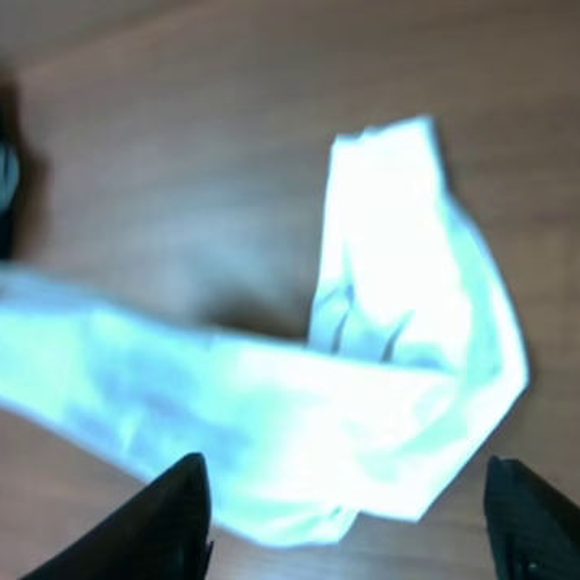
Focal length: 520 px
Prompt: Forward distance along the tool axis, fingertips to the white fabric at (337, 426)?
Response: About 24.5 centimeters, forward only.

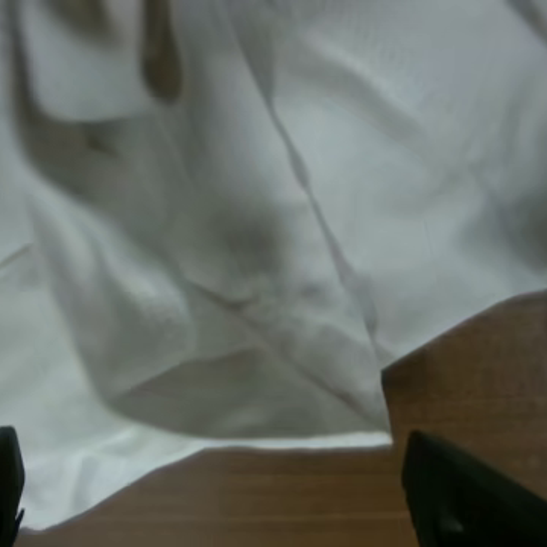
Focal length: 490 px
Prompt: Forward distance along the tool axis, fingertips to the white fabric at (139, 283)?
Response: About 5.7 centimeters, forward only.

